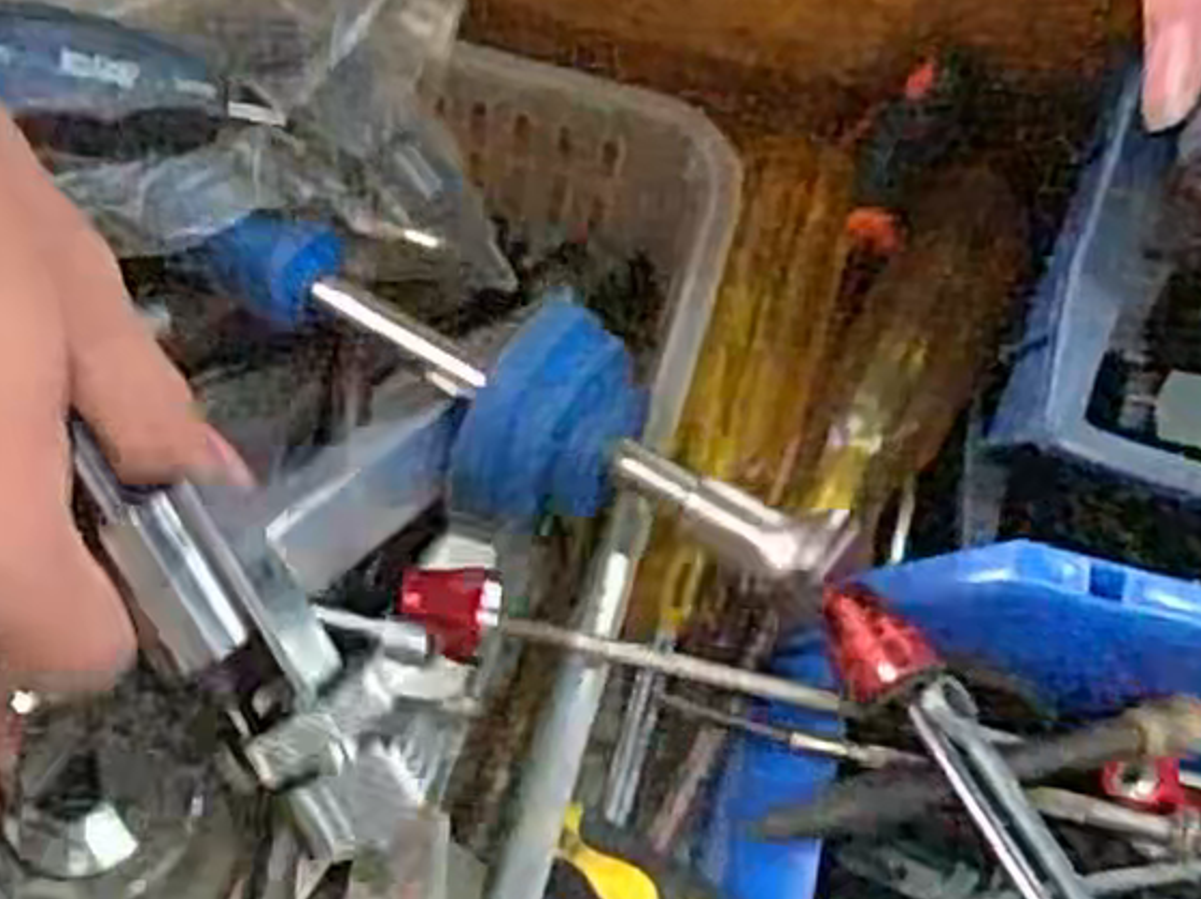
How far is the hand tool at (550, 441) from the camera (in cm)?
31.2
